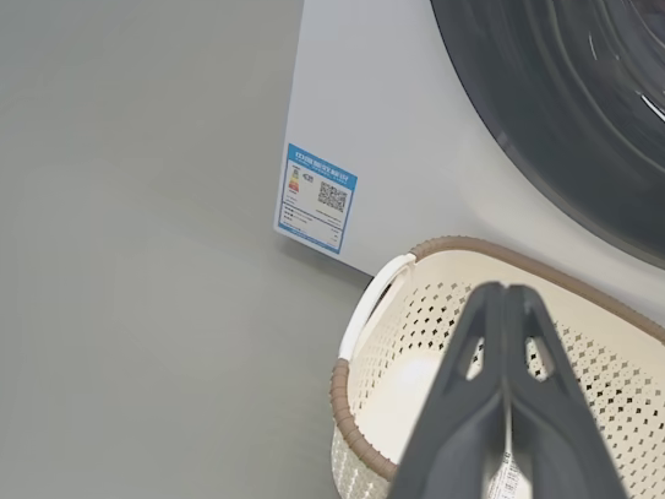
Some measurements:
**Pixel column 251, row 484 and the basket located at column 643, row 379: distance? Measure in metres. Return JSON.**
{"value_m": 0.319}

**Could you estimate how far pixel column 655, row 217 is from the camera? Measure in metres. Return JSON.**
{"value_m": 0.350}

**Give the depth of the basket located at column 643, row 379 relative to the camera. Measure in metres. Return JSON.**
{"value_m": 0.464}

